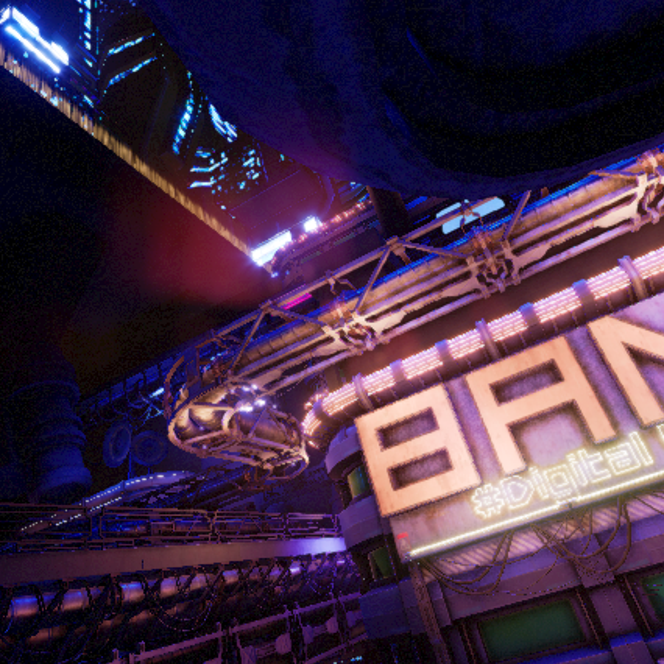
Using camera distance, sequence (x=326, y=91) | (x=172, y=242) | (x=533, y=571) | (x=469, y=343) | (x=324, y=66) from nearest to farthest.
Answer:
(x=324, y=66) → (x=326, y=91) → (x=533, y=571) → (x=469, y=343) → (x=172, y=242)

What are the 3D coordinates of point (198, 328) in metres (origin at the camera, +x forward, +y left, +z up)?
(74.82, 19.66, 0.73)

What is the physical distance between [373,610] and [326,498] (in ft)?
101

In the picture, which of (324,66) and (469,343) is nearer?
(324,66)

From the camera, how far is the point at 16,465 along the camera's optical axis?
174 feet

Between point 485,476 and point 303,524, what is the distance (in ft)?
103

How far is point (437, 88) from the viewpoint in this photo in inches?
51.2

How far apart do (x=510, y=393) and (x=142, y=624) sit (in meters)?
14.6

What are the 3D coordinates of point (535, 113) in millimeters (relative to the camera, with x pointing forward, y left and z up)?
(1603, -672, 724)

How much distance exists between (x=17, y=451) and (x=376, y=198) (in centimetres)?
4648

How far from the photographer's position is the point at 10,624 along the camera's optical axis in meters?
12.9

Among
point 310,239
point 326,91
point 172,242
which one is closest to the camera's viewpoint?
point 326,91

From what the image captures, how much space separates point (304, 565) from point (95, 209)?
58520mm

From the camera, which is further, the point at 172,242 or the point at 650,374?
the point at 172,242

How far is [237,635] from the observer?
20682 mm

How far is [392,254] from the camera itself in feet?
82.2

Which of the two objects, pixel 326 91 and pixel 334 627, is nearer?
pixel 326 91

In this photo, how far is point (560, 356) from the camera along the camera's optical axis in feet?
49.4

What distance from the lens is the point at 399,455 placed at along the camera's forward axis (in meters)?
16.3

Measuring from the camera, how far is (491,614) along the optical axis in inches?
618

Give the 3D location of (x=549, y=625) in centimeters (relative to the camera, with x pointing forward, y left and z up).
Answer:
(1507, -660, -885)

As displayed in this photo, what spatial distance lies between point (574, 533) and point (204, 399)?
44.9ft

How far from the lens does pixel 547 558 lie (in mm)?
15028
